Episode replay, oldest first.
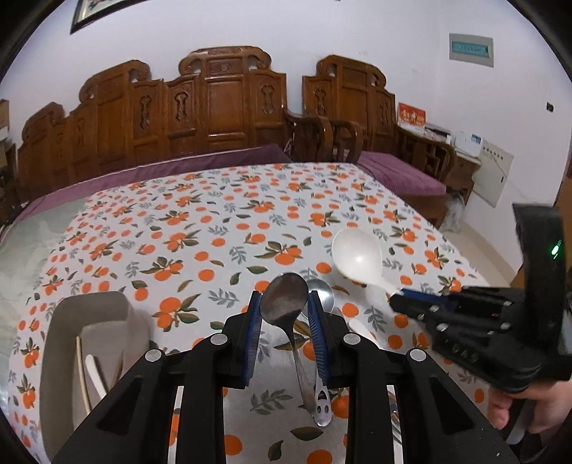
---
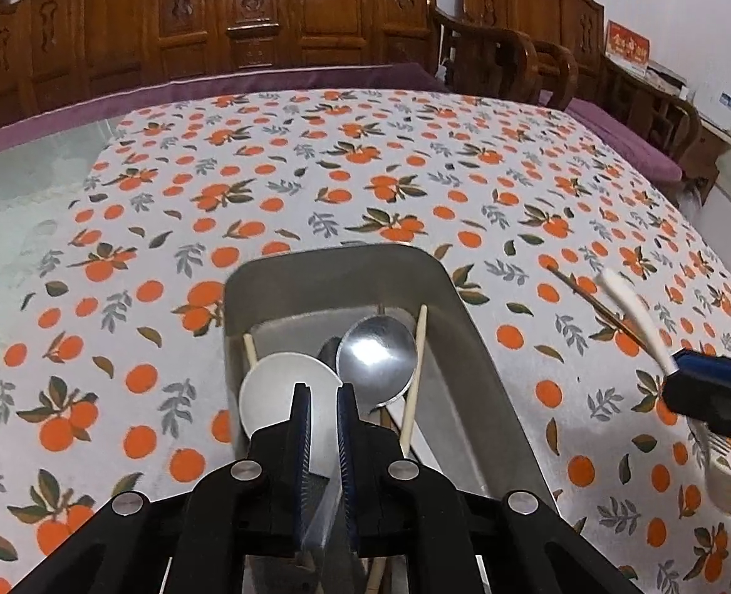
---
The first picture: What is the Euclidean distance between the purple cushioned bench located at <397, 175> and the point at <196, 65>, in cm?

122

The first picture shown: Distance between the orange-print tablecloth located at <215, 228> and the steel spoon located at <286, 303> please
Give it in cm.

28

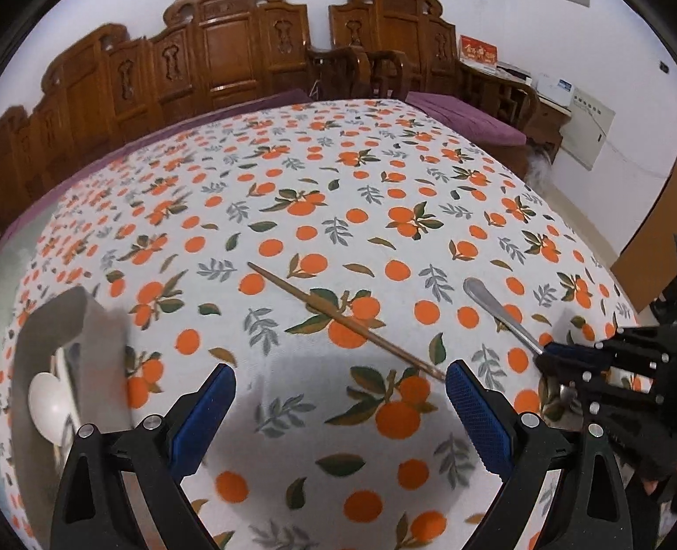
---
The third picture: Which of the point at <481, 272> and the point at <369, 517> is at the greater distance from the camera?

point at <481, 272>

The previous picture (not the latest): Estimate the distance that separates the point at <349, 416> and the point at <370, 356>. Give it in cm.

10

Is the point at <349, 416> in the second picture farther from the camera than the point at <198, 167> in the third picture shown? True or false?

false

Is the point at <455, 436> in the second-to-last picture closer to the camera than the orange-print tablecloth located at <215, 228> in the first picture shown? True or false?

true

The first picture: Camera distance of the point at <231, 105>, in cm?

101

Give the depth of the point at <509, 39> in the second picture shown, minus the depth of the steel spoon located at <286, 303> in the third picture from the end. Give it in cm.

57

